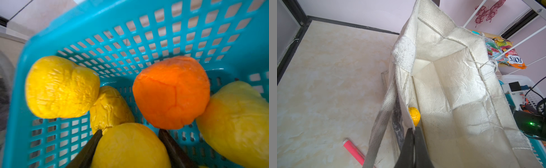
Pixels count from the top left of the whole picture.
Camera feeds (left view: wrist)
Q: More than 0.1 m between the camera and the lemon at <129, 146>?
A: No
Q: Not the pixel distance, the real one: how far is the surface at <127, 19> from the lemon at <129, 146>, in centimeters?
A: Approximately 8.2 cm
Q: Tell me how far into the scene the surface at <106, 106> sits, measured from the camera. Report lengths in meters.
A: Approximately 0.115 m
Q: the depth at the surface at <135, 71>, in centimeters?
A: Approximately 13.6 cm
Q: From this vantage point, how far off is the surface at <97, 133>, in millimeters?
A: Approximately 85 mm
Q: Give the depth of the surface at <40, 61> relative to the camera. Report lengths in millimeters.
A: Approximately 85 mm
